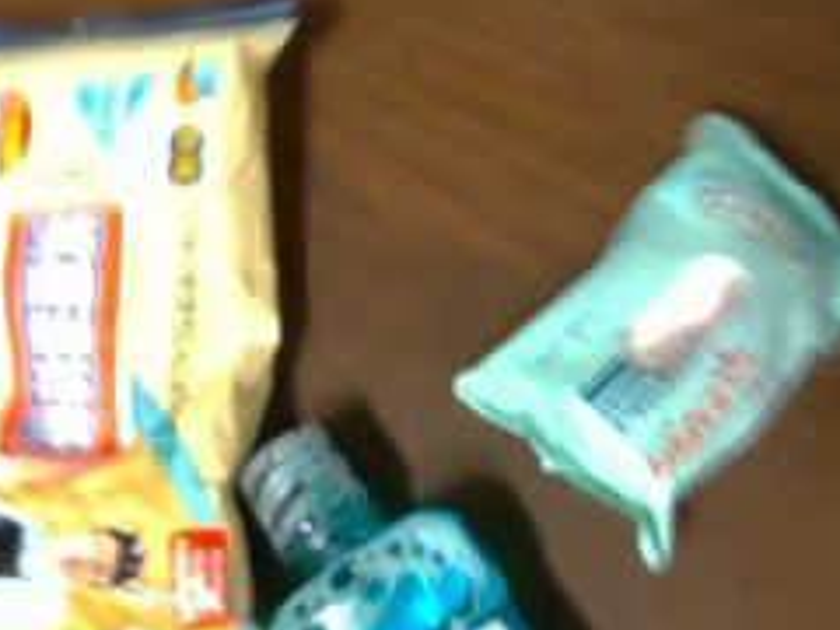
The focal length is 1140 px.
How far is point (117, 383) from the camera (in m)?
0.346
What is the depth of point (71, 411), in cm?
34.5
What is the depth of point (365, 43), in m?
0.398
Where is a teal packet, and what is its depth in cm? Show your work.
Location: (645, 379)
Edge pixels: (559, 474), (814, 195)
Span in the image = √((814 - 559)² + (474 - 195)²) = 378 px
True span ≈ 11.3 cm
Depth = focal length × true span / span in the image = 1140 × 11.3 / 378 = 34.1 cm
